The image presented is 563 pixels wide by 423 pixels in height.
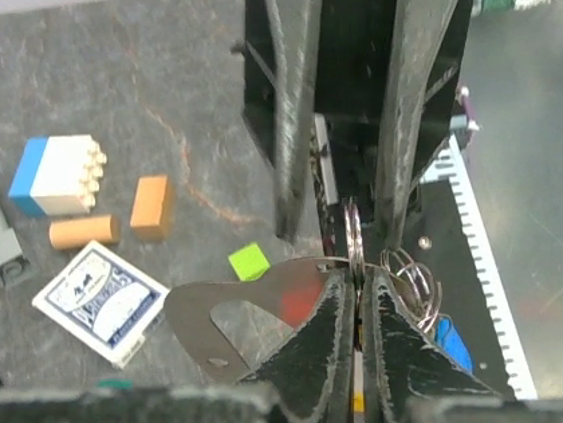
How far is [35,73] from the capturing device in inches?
25.75

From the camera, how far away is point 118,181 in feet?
1.82

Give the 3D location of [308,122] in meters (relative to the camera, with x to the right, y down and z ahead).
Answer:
(0.007, -0.021, 0.138)

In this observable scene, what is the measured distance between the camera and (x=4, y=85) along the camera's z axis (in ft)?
2.13

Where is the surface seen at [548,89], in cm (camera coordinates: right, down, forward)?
(26.5, -12.1, 54.1)

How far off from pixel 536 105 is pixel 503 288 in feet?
0.66

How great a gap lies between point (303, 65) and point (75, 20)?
0.63 meters

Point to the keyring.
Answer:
[354, 246]

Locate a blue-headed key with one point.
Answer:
[452,347]

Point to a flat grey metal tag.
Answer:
(217, 318)

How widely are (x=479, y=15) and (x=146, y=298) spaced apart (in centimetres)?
44.9

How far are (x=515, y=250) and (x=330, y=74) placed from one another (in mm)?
324

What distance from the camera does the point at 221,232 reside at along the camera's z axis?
508 mm

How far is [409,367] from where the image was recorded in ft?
0.27

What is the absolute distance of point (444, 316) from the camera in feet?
1.42

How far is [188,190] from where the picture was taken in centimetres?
53.8

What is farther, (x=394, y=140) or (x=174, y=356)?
(x=174, y=356)

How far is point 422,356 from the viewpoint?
0.286 feet

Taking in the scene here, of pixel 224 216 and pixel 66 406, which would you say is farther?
pixel 224 216
